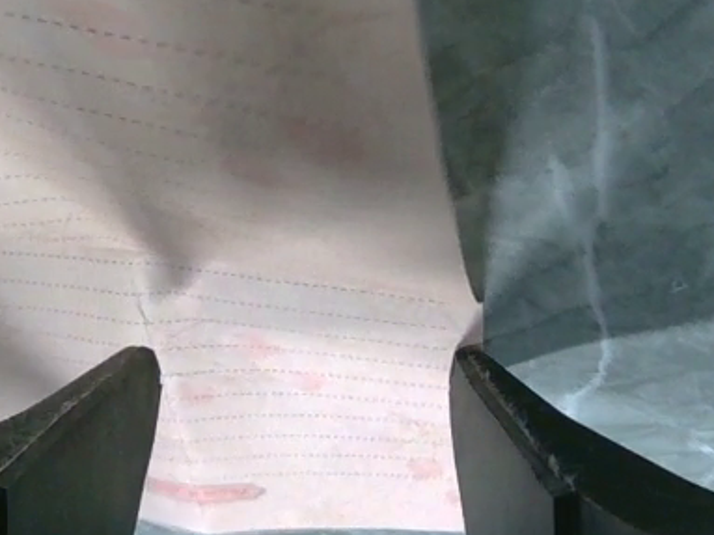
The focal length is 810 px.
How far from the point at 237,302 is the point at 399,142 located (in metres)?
0.061

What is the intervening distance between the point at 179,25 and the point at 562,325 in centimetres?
7.7

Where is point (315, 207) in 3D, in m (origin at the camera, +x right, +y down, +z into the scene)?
(-0.006, -0.009, 0.119)

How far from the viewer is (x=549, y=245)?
0.116 m

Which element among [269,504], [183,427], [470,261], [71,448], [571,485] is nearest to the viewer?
[571,485]

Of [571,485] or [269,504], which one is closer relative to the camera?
[571,485]

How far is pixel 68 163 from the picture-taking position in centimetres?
12.5

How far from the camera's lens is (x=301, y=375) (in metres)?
0.173

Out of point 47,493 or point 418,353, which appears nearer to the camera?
point 47,493

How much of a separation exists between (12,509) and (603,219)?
79mm

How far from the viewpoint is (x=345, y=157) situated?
0.108m

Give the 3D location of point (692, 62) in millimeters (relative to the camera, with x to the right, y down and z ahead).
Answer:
(34, -21, 84)

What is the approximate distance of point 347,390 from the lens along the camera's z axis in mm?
173

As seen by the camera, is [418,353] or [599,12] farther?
[418,353]

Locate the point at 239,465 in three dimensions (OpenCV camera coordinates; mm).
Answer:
(-32, 54, 219)

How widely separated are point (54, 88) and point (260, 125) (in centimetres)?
3.0

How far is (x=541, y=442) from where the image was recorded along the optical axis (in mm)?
94

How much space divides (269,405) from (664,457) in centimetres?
8.6

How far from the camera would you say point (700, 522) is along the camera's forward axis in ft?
0.221

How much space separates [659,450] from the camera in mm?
165

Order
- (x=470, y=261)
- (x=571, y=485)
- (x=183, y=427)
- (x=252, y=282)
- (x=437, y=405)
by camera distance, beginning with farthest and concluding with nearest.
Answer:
(x=183, y=427) > (x=437, y=405) > (x=252, y=282) > (x=470, y=261) > (x=571, y=485)

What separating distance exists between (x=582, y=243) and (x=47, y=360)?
13.6cm

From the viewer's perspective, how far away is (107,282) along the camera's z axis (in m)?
0.159
